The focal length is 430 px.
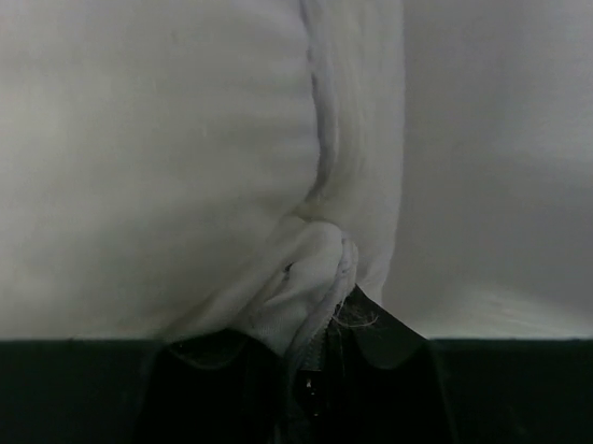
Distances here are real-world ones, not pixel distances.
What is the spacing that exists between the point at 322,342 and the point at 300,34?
0.282 feet

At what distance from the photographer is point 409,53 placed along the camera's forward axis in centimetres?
11.9

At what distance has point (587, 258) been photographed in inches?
4.47

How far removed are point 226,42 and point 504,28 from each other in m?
0.07

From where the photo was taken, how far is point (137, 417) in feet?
0.10

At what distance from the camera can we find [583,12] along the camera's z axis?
9.2 cm

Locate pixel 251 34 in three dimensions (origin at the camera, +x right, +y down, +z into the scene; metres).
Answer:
(-0.013, -0.053, 0.119)

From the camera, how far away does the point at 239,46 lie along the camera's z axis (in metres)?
0.12

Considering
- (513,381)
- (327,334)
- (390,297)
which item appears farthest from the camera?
(390,297)

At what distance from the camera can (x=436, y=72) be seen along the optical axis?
117mm

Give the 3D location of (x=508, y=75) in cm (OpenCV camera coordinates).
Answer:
(5.5, -3.8, 10.6)

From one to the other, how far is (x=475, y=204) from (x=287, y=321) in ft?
0.23

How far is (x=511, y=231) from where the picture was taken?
0.12 metres

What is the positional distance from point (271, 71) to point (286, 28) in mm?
14

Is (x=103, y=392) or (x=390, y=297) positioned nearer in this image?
(x=103, y=392)

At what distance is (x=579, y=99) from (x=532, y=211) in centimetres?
3.2

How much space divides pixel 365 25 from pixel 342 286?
7.5cm

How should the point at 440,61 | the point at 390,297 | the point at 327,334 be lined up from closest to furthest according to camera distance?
the point at 327,334 → the point at 440,61 → the point at 390,297

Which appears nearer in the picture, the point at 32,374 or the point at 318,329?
the point at 32,374

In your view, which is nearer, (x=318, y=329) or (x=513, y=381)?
(x=513, y=381)

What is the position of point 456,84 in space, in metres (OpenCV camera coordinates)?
(0.045, -0.038, 0.115)

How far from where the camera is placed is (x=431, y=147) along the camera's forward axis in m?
0.13

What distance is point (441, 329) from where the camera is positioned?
15.3 centimetres
